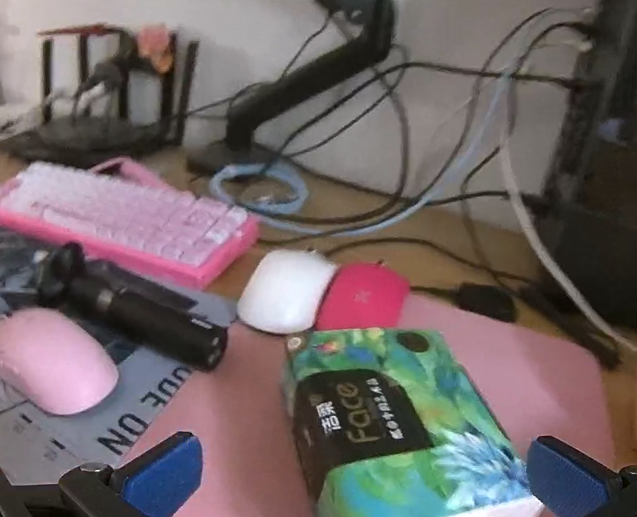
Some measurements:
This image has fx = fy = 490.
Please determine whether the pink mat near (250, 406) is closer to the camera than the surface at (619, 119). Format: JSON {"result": true}
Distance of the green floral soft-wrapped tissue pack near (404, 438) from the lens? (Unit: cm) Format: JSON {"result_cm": 21.0}
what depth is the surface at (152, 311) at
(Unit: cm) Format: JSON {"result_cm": 30.8}
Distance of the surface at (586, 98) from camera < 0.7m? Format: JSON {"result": true}
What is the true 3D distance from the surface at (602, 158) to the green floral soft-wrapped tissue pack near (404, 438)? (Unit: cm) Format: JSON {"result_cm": 29.5}
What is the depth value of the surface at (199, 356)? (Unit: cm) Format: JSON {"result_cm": 29.7}
